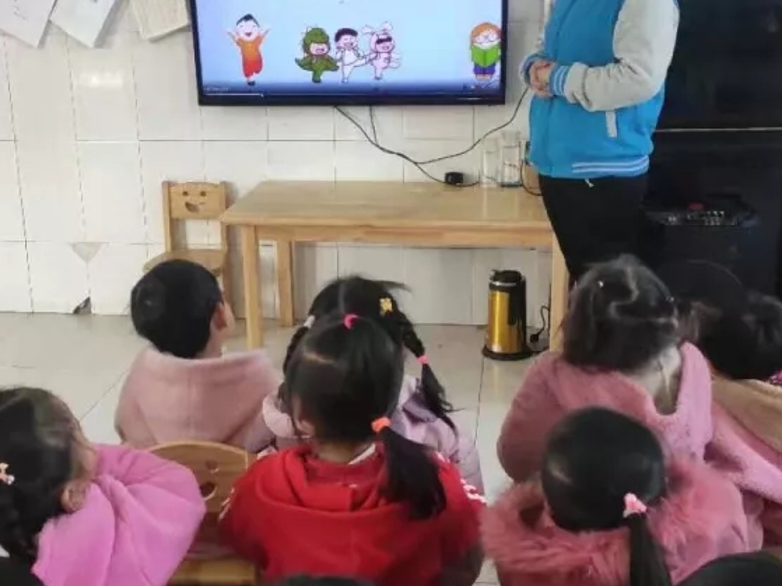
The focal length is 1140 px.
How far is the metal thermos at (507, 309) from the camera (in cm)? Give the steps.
Edges: (507, 269), (507, 360)
Actual size across the view ≈ 30.6 cm
Size in pixels = 360 − 269 = 91 px
Distance from the camera = focal length × actual size / size in pixels = 1140 × 30.6 / 91 = 383.3 cm
